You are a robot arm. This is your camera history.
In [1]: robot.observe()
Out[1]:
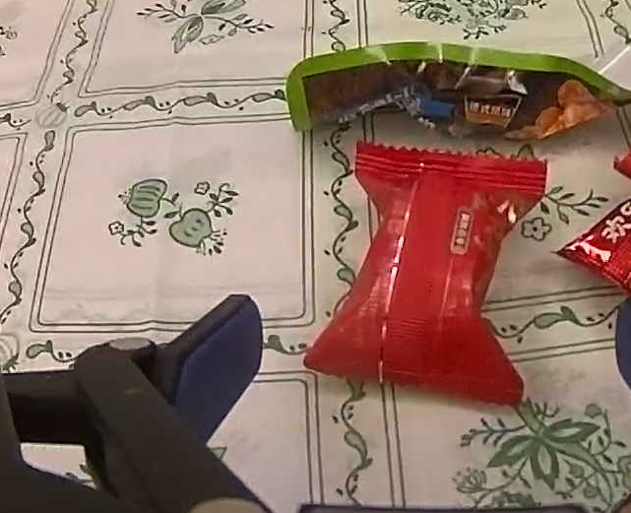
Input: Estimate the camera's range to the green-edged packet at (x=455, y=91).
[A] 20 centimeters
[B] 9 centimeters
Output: [A]
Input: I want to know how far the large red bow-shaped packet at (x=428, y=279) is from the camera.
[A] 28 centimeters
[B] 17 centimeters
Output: [B]
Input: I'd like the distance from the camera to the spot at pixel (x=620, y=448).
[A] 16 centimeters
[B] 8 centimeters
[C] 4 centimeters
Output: [A]
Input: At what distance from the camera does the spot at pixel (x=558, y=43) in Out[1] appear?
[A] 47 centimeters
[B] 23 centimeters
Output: [B]
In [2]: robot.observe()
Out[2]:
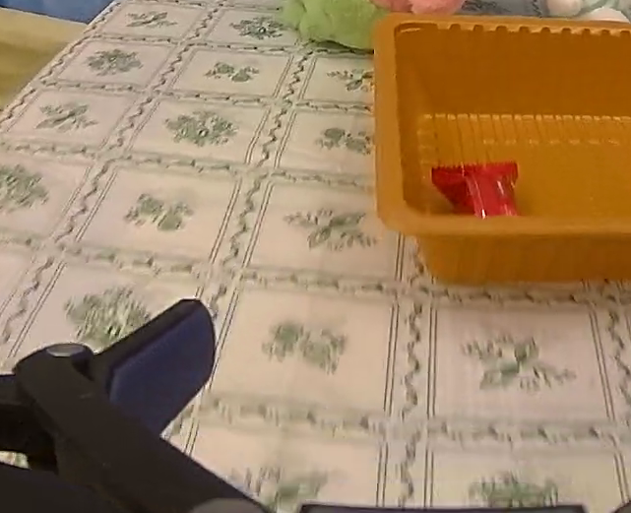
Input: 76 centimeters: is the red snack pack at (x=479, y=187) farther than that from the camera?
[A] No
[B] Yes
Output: [A]
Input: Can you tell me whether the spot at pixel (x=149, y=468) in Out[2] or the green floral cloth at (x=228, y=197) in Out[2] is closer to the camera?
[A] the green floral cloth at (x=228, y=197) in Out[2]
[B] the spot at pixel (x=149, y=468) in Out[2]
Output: [B]
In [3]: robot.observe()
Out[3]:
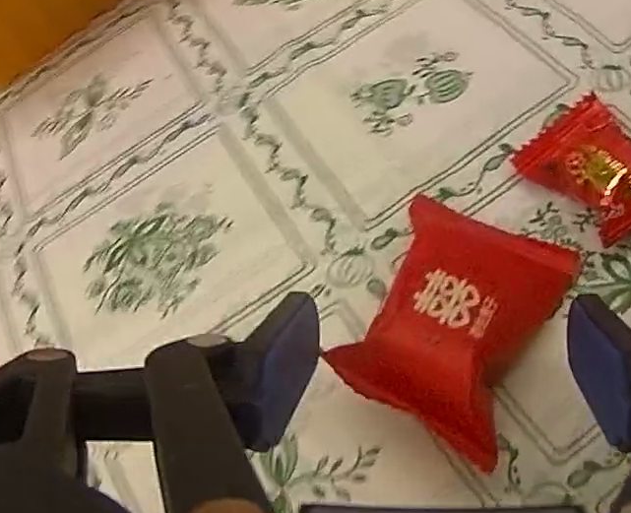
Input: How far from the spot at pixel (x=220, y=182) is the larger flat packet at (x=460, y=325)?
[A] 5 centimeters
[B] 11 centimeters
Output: [B]
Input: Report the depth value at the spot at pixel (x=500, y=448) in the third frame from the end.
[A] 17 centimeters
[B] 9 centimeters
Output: [A]
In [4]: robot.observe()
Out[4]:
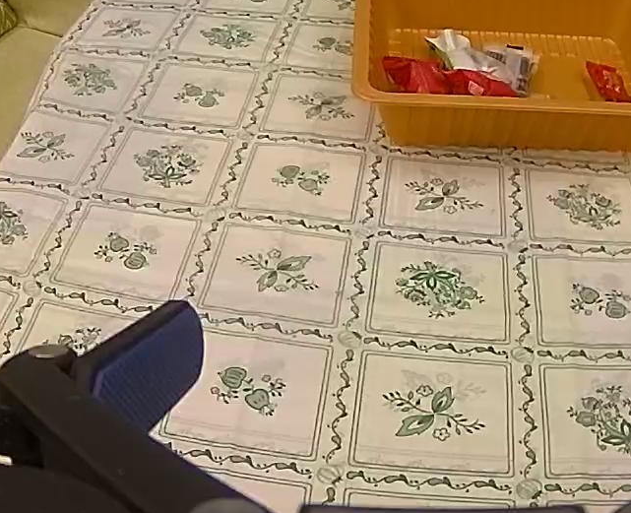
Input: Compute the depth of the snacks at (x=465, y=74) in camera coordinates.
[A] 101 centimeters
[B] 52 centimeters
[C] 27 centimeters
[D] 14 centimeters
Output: [B]
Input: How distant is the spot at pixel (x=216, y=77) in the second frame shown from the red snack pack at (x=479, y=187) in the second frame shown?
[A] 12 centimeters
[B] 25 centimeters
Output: [B]
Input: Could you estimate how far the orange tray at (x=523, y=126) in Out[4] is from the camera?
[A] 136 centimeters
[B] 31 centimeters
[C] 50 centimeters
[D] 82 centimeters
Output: [C]
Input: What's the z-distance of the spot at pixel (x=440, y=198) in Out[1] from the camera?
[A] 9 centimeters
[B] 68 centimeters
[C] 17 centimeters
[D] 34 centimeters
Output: [C]
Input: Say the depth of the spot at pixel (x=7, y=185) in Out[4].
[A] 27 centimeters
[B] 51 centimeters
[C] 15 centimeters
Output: [B]
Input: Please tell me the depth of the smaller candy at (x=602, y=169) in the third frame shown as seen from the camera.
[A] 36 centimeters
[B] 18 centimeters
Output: [B]
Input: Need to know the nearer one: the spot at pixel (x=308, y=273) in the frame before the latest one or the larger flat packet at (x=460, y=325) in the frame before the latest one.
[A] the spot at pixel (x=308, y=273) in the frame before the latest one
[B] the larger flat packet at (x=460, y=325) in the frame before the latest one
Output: [B]
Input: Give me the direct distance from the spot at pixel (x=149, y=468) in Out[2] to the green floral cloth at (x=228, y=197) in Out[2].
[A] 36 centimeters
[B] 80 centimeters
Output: [A]
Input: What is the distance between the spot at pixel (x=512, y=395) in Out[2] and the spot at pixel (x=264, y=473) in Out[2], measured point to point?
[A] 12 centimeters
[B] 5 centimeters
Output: [A]
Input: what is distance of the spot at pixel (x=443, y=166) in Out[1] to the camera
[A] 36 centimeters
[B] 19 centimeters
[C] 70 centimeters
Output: [B]
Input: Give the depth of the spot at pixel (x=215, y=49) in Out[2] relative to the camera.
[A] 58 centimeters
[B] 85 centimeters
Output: [A]
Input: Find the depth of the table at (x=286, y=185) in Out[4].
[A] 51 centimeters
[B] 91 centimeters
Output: [A]
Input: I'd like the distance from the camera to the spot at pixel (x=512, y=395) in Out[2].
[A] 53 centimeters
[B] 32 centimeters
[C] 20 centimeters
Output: [B]
